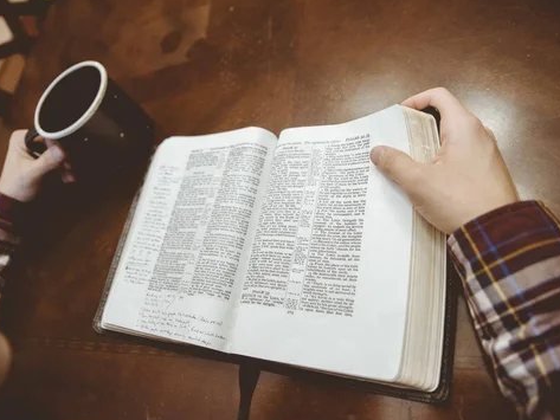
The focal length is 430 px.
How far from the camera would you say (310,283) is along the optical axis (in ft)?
1.56

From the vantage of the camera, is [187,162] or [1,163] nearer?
[187,162]

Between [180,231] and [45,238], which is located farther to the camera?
[45,238]

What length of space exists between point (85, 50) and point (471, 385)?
939mm

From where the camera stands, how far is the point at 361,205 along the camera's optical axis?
490 mm

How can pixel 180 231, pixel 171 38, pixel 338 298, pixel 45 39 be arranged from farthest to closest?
1. pixel 45 39
2. pixel 171 38
3. pixel 180 231
4. pixel 338 298

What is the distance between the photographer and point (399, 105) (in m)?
0.51

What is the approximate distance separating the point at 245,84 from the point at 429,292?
0.46 meters

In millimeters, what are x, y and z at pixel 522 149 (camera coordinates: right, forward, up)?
(298, 535, 74)

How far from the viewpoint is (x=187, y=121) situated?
2.41 ft

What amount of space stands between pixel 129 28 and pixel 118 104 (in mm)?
360

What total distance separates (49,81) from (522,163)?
3.00 feet

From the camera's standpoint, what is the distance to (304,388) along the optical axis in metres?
0.51

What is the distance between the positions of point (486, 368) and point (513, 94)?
1.15 feet

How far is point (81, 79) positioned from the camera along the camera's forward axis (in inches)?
24.6

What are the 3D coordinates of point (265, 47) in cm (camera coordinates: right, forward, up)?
(-3, 73, 28)

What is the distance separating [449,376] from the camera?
1.48ft

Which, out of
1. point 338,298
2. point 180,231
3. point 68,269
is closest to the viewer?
point 338,298

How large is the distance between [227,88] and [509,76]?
1.39 ft

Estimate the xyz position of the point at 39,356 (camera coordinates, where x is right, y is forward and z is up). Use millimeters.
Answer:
(-381, 660, -233)

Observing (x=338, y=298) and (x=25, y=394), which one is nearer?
(x=338, y=298)

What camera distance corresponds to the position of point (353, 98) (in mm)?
646

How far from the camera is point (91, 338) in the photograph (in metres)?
0.64
